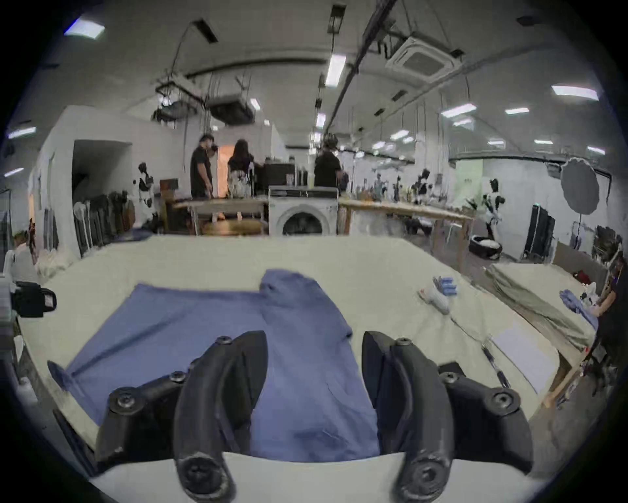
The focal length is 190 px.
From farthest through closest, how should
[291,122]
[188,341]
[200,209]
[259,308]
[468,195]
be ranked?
1. [291,122]
2. [468,195]
3. [200,209]
4. [259,308]
5. [188,341]

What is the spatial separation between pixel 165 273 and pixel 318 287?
22.70 inches

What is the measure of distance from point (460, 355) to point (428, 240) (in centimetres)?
406.0

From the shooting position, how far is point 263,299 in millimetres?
467

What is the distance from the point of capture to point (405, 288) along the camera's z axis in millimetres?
567

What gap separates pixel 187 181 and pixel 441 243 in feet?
24.486

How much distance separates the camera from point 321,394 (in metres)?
0.248

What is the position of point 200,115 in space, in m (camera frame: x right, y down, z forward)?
(-3.766, -4.552, 4.338)

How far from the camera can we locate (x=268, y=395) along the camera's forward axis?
9.44 inches

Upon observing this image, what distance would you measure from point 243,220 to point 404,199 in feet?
19.960

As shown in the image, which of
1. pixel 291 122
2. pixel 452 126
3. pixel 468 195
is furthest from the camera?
pixel 291 122

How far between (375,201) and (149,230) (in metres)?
3.992

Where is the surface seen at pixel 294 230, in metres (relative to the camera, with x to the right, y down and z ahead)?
(-0.173, -0.194, 1.657)

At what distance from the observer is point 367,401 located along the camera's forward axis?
0.225 m

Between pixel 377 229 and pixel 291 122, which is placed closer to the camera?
pixel 377 229

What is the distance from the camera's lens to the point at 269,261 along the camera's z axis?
29.39 inches

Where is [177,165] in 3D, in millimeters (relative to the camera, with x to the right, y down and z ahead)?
(-4550, -2874, 4659)

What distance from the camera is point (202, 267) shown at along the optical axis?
2.122 ft

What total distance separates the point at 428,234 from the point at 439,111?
5.152 m

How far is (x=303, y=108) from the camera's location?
6880 mm

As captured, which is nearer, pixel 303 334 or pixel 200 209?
pixel 303 334

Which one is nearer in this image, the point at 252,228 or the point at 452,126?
the point at 252,228

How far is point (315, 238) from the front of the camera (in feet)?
3.573
